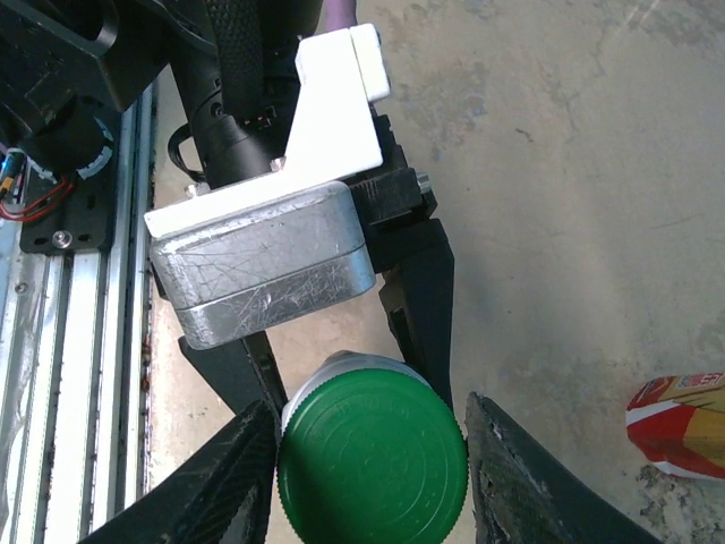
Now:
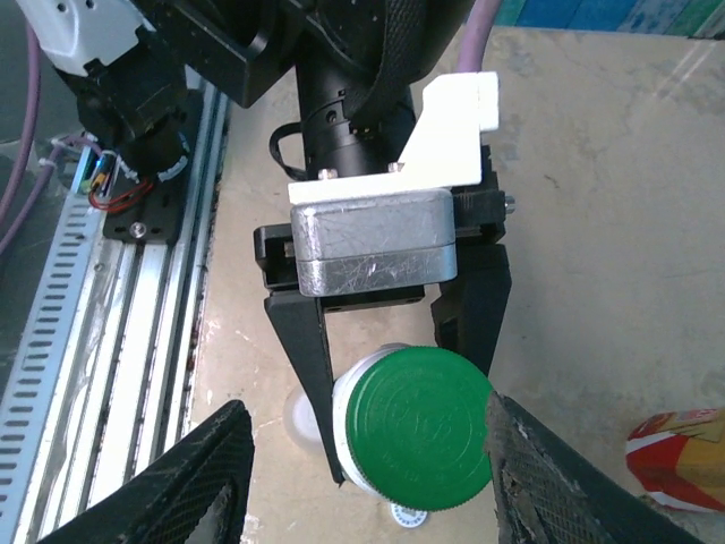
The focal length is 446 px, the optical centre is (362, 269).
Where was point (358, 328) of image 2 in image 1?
[328, 322]
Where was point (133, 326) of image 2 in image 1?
[70, 351]
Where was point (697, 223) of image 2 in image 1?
[680, 167]
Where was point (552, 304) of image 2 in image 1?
[536, 271]
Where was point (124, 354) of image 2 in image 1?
[63, 384]
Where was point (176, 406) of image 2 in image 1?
[133, 434]
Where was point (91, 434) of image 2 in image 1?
[35, 481]
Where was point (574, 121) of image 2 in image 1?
[543, 65]
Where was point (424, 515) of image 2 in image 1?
hidden
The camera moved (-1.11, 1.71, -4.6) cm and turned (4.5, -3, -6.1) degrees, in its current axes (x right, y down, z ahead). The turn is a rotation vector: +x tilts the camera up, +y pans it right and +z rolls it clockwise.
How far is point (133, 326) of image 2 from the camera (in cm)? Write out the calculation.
Match in image 1: (70, 351)
Lens distortion: small
Corrected for the turn = (70, 351) rotated by (-4.5, 3, 6.1) degrees = (90, 354)
Shift in x = 90 - 133 = -43 px
Pixels from centre = 90 - 362 = -272 px
Depth = (focal length * move right - pixels from centre * move ahead) / shift = (446 * (-1.11) - (-272) * (-4.6)) / (-43) = (-495.06 - 1251.2) / (-43) = -1746.26 / (-43) = 40.6 cm
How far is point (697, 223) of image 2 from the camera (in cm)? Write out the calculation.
Match in image 1: (680, 167)
Lens distortion: small
Corrected for the turn = (680, 167) rotated by (-4.5, 3, 6.1) degrees = (720, 236)
Shift in x = 720 - 697 = 23 px
Pixels from centre = 720 - 362 = 358 px
Depth = (focal length * move right - pixels from centre * move ahead) / shift = (446 * (-1.11) - 358 * (-4.6)) / 23 = (-495.06 - (-1646.8)) / 23 = 1151.74 / 23 = 50.1 cm
